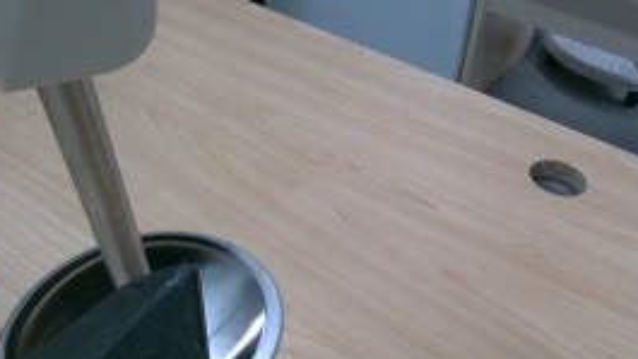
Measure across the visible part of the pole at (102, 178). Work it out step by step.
Real size ≈ 1.7 cm
Edge pixels: (77, 187), (118, 174)
Apparent size = sqrt((118 - 77)^2 + (187 - 174)^2) = 43 px
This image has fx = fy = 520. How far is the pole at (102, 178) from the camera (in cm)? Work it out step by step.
Distance = focal length * real size / apparent size = 520 * 1.7 / 43 = 20.6 cm
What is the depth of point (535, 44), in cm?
204.0
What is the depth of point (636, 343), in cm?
32.7
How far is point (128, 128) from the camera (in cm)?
42.1
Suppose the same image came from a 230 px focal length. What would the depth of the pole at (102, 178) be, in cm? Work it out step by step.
Distance = focal length * real size / apparent size = 230 * 1.7 / 43 = 9.1 cm
